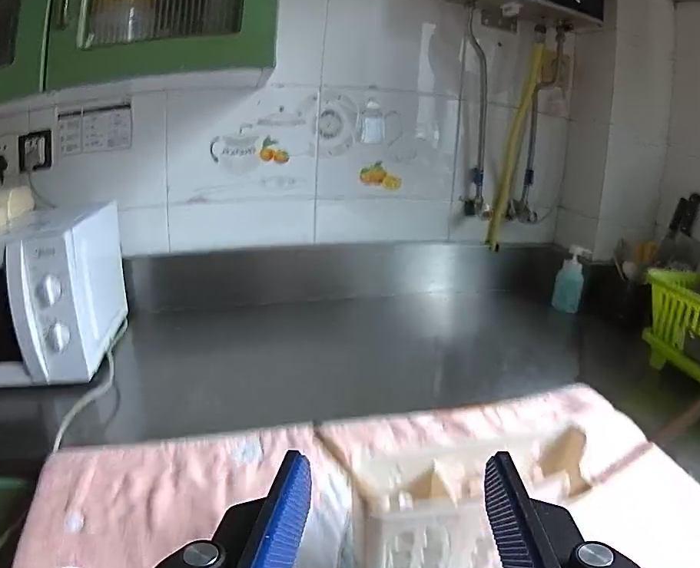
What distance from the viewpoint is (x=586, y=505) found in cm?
43.3

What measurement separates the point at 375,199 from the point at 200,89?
0.47 m

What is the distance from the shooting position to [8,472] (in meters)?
0.50

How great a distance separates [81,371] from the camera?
667 mm

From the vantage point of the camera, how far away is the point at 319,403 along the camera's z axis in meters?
0.66

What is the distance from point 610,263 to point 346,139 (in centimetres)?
71.6

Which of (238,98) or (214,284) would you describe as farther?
(214,284)

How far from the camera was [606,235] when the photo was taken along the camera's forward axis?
107.5 centimetres

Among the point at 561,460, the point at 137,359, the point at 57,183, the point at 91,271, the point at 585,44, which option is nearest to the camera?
the point at 561,460

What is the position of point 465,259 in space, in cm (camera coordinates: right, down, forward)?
(28.7, -6.4, 116.7)

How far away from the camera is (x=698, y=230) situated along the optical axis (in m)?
0.95

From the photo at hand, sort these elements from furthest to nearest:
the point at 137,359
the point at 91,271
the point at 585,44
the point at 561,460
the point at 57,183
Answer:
the point at 585,44
the point at 57,183
the point at 137,359
the point at 91,271
the point at 561,460

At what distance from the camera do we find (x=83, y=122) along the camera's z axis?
34.20 inches

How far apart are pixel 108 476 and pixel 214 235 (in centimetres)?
64.5

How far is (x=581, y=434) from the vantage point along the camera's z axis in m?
0.35

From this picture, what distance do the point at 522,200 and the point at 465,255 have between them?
0.21m

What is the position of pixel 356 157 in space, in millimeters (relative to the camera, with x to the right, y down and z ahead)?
(12, -287, 1051)

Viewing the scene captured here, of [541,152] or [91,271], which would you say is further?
[541,152]

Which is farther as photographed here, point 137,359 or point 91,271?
point 137,359

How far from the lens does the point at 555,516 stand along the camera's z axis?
83 millimetres

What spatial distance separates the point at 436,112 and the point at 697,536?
986 millimetres

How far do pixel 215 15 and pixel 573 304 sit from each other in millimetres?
990

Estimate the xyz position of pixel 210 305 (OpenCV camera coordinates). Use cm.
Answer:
(-31.7, 4.2, 104.2)
